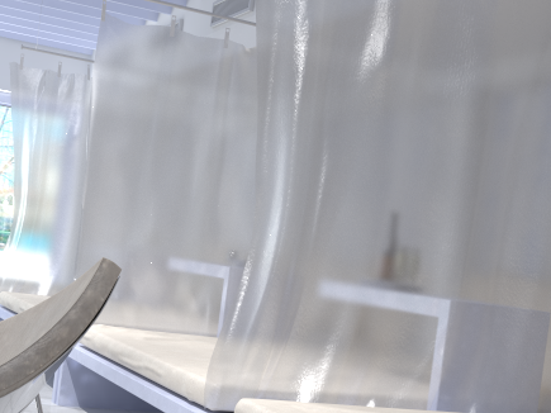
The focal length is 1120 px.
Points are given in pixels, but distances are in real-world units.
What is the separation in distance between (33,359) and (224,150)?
367 cm

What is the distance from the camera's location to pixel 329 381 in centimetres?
344

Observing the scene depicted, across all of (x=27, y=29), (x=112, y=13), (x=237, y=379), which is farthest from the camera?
(x=27, y=29)

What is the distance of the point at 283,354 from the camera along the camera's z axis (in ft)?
11.3

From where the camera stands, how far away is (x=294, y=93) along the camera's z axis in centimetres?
341

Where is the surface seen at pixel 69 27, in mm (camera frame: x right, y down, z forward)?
(-1643, -1422, 9377)

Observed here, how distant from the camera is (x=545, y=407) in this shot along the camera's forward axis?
3.81m

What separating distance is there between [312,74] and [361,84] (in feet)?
0.60

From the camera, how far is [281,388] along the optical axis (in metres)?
3.46

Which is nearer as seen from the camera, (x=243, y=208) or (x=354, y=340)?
(x=354, y=340)

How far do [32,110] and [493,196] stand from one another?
447 cm

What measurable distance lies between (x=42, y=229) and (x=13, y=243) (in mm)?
206

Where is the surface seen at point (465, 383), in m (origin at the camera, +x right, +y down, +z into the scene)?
(0.64, 0.59, 3.70)

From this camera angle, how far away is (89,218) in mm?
5460

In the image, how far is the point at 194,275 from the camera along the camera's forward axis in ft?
18.5

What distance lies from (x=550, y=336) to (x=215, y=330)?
2244 millimetres

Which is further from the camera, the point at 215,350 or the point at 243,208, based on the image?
the point at 243,208

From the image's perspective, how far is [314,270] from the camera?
349cm

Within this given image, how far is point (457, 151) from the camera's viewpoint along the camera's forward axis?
11.9 feet

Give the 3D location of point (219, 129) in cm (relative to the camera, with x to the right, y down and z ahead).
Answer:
(-27, -38, 569)

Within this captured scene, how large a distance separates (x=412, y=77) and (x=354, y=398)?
1.04 metres

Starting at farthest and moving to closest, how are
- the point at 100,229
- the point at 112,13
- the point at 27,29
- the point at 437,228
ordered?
the point at 27,29, the point at 112,13, the point at 100,229, the point at 437,228

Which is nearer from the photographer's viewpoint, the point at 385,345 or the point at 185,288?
the point at 385,345
